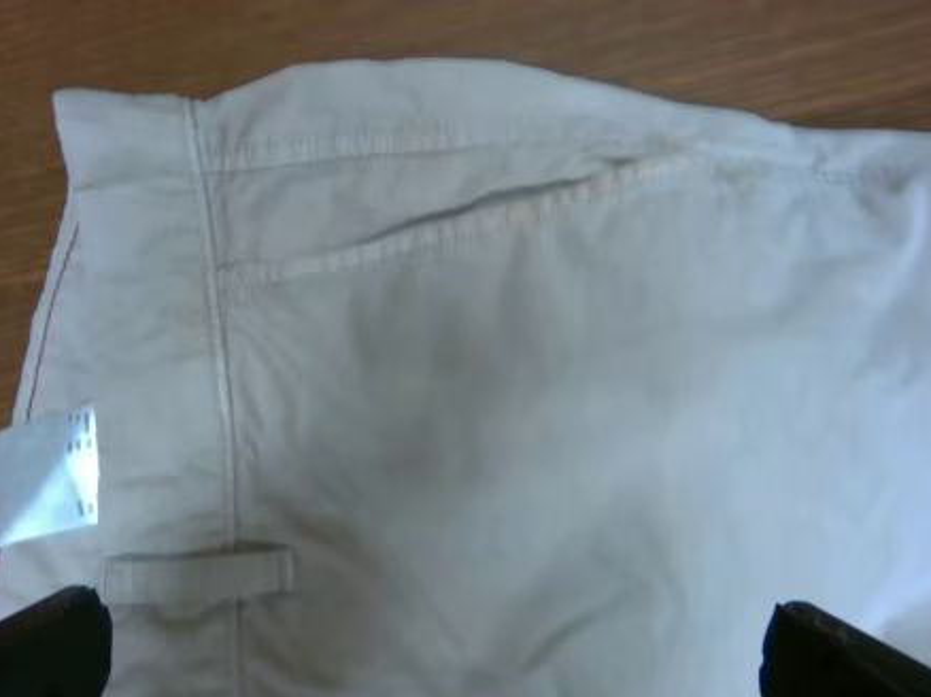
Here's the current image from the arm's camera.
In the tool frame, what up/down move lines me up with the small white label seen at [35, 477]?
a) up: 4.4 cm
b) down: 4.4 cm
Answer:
b
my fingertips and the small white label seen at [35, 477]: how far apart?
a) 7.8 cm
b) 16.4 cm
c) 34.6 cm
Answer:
b
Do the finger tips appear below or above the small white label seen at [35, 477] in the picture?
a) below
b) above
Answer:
a
